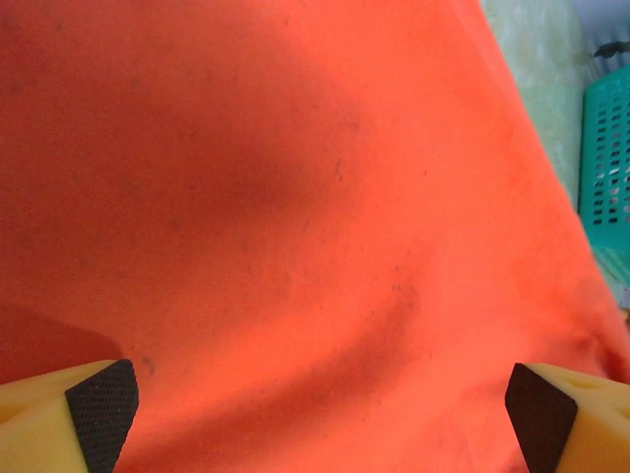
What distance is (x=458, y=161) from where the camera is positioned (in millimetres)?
213

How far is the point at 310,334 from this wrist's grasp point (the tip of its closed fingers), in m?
0.05

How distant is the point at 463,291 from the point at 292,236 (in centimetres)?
12.3

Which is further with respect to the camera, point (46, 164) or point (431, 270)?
point (431, 270)

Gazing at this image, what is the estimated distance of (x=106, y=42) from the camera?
9.9 centimetres

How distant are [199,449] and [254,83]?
11.6cm

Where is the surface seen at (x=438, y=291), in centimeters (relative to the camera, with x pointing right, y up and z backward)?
(6.3, -2.8, -19.7)

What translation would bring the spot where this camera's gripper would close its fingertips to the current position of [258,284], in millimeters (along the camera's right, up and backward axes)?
(-20, 14, -32)

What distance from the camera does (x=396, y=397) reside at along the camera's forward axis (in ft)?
0.57

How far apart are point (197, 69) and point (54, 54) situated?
0.04 m

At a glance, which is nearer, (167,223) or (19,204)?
(19,204)

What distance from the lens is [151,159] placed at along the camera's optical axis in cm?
10.6

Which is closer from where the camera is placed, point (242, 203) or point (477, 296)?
point (242, 203)

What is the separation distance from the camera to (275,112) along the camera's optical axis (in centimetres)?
13.5

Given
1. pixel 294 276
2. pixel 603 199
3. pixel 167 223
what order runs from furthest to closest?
pixel 603 199, pixel 294 276, pixel 167 223

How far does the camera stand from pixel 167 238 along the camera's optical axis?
10.9cm

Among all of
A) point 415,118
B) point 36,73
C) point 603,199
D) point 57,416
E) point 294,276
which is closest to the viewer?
point 57,416

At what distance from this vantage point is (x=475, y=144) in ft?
0.73

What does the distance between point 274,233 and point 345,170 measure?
0.141 feet

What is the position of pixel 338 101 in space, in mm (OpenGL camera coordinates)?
(9, 54, -156)

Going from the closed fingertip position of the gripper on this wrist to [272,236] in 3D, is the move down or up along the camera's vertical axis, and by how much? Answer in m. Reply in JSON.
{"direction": "up", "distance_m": 0.030}

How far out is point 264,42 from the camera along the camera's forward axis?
13.3cm

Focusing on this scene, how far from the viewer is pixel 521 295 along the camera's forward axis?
267 millimetres

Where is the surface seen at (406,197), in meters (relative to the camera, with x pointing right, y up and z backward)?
(0.043, 0.018, -0.182)

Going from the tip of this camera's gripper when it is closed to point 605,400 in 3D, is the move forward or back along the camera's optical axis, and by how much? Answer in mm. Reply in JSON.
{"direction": "back", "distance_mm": 25}

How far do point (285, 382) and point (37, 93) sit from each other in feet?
0.36

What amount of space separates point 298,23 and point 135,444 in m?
0.15
